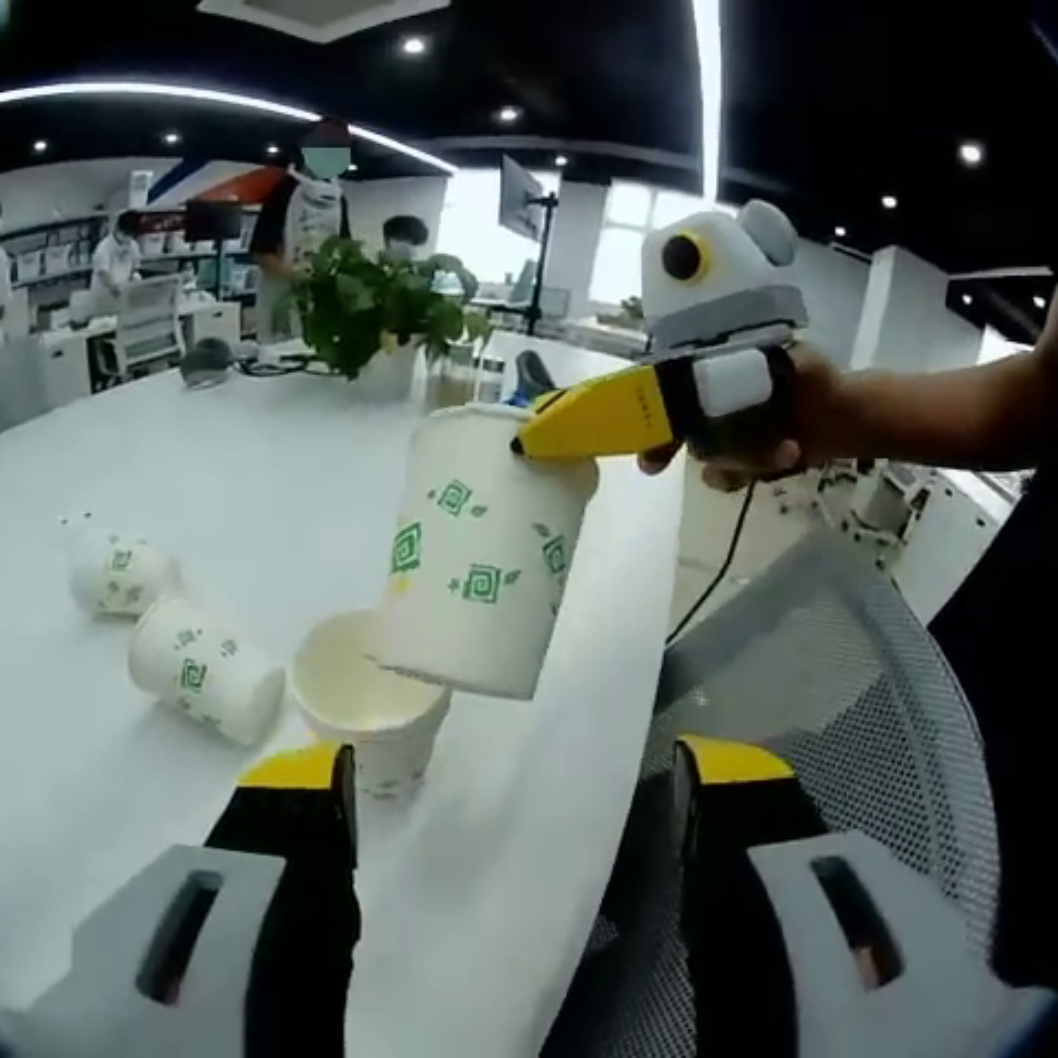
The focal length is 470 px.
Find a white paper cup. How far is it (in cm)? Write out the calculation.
Position in the image: (492, 516)
Endpoints: (458, 688), (515, 408)
Apparent size = √((515 − 458)² + (688 − 408)²) = 286 px
Actual size ≈ 8.7 cm
Depth = focal length × actual size / apparent size = 470 × 8.7 / 286 = 14.3 cm
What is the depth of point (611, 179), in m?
4.46
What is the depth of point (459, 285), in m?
0.73
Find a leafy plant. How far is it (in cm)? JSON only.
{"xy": [360, 303], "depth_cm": 64.5}
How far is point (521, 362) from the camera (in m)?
0.82
